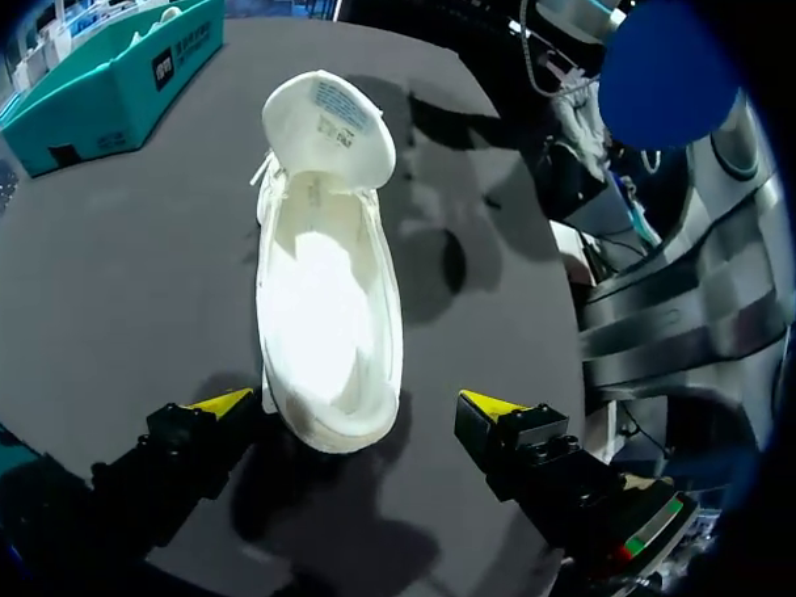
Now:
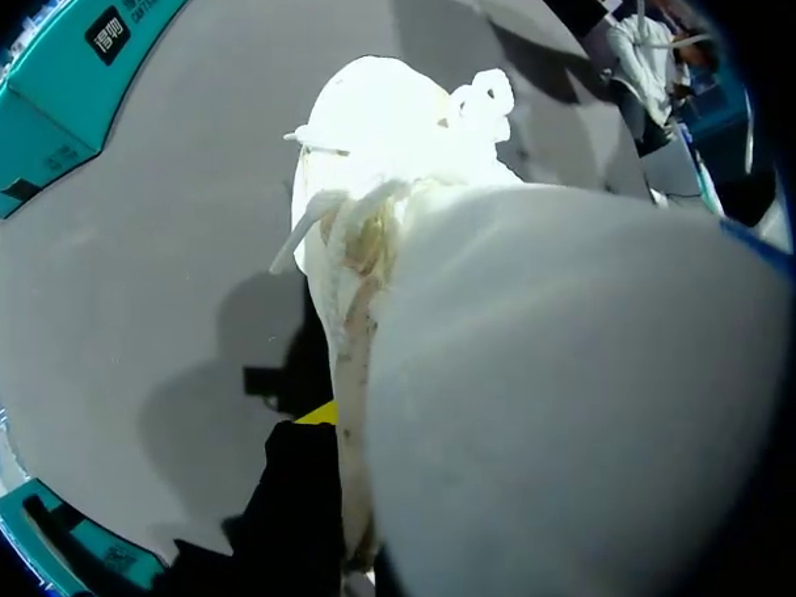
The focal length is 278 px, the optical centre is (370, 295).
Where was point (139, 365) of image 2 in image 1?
[139, 274]
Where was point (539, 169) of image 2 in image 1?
[423, 187]
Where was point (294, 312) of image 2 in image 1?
[252, 247]
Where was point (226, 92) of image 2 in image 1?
[233, 130]
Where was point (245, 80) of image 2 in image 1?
[246, 125]
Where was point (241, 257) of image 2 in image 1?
[228, 216]
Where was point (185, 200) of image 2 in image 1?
[200, 184]
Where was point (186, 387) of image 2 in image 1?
[170, 289]
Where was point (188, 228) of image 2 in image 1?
[199, 198]
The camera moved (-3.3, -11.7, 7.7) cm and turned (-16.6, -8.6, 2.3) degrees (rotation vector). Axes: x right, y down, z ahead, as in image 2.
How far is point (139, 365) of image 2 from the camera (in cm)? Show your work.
In image 1: (139, 274)
Lens distortion: too large to triangulate
Depth by eye ≈ 13.3 cm
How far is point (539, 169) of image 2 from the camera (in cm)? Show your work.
In image 1: (423, 187)
Lens distortion: too large to triangulate
Depth by eye ≈ 17.0 cm
